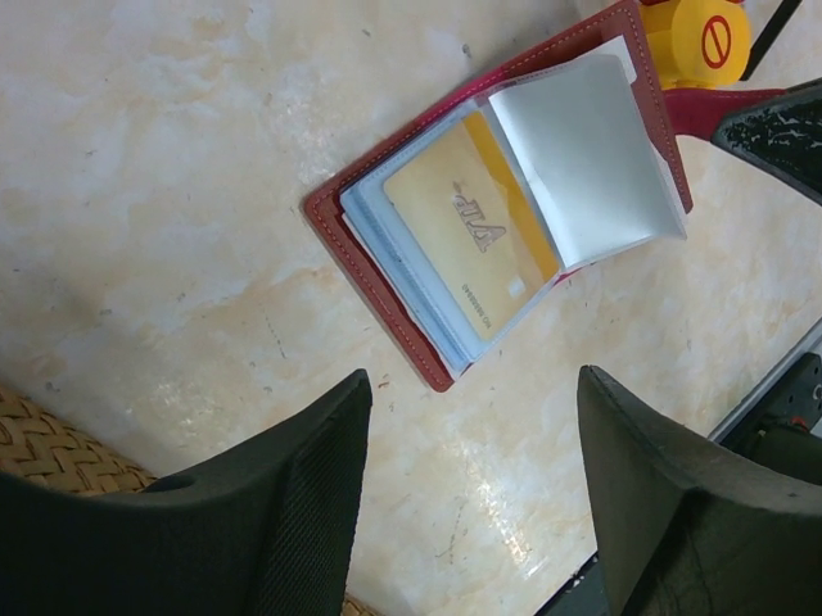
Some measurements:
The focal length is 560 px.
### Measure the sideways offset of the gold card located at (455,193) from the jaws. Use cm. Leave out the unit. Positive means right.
-0.9

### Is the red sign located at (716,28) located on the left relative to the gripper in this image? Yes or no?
No.

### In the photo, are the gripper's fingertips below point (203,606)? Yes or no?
No.

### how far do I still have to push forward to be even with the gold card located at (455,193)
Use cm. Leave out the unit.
10.0

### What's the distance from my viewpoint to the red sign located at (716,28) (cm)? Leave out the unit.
26.6

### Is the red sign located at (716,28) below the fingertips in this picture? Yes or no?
No.

